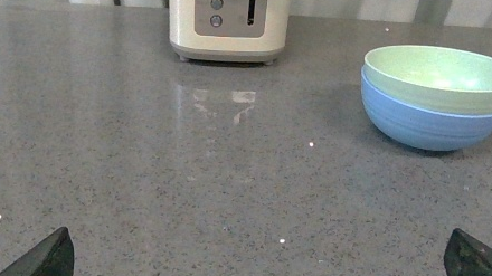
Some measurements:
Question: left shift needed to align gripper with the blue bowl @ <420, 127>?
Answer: No.

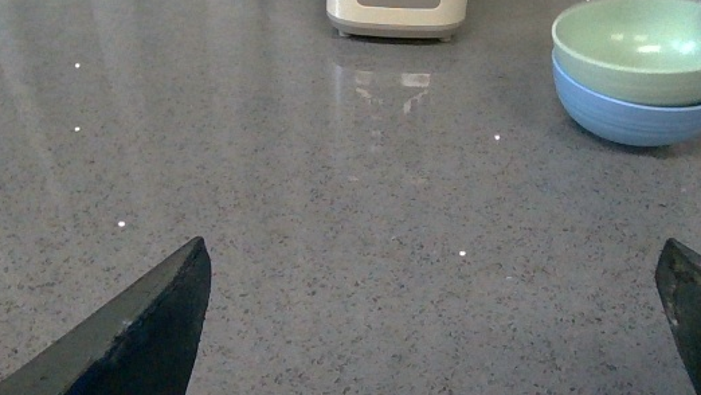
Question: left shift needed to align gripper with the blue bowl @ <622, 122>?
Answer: No.

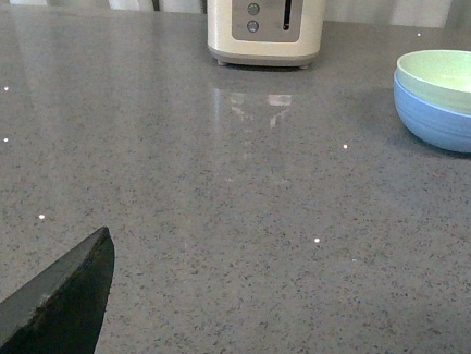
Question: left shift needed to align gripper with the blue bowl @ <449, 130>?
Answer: No.

